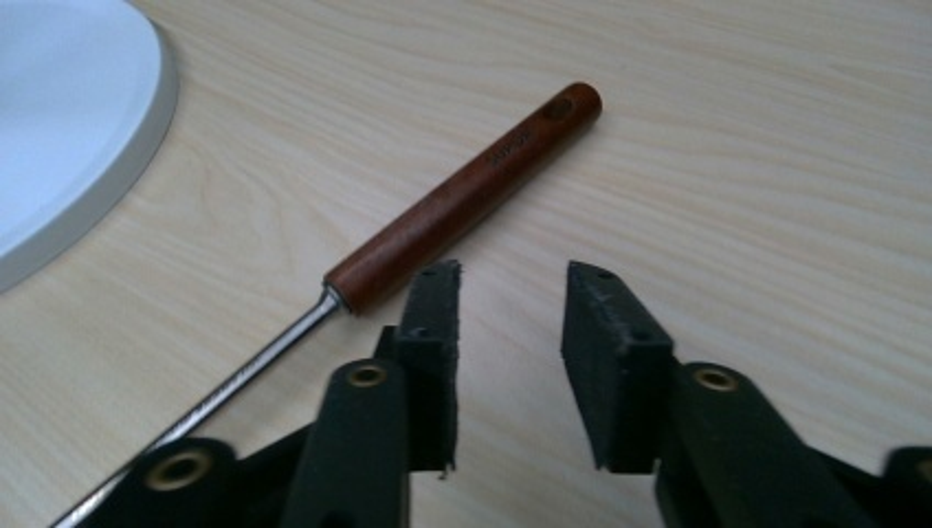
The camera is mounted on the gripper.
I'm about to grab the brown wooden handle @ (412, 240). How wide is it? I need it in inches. 0.7 inches
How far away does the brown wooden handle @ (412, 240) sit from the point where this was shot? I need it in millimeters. 156 millimeters
